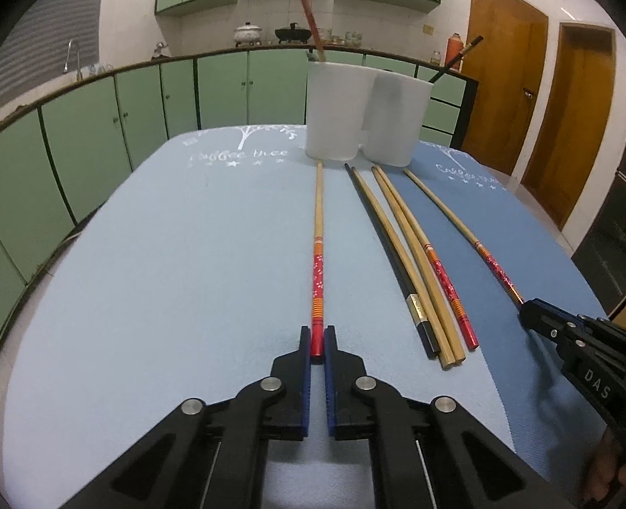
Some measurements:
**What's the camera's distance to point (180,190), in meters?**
0.235

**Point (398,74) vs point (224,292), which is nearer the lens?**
point (224,292)

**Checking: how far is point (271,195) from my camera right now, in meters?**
0.230

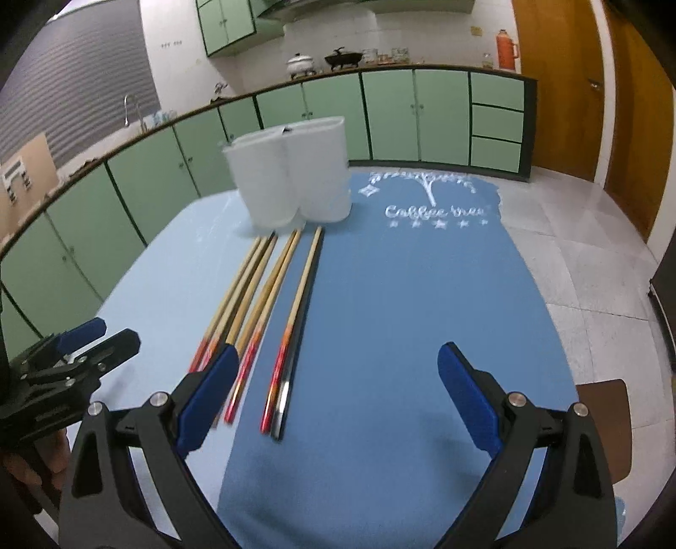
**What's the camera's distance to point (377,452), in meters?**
0.129

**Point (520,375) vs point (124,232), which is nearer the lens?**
point (520,375)

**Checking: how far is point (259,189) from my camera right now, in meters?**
0.302

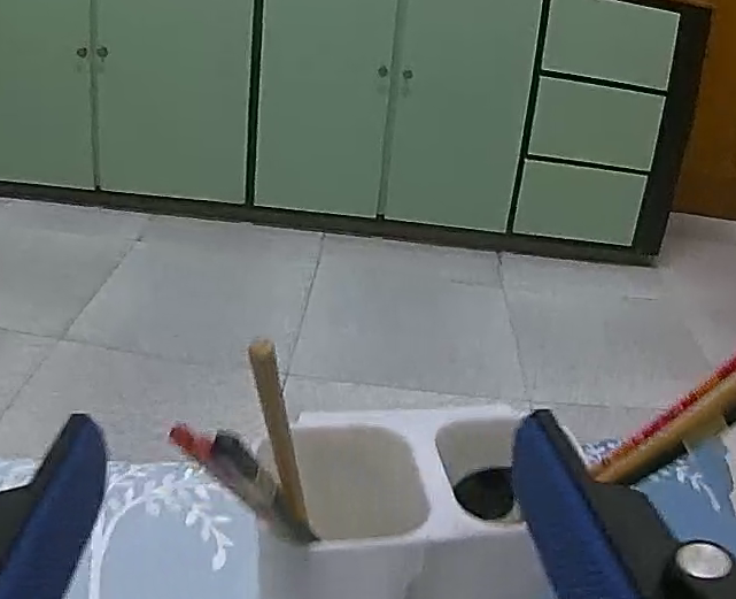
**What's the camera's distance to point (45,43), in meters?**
1.746

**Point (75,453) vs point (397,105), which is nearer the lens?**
point (75,453)

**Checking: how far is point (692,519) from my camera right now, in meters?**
0.444

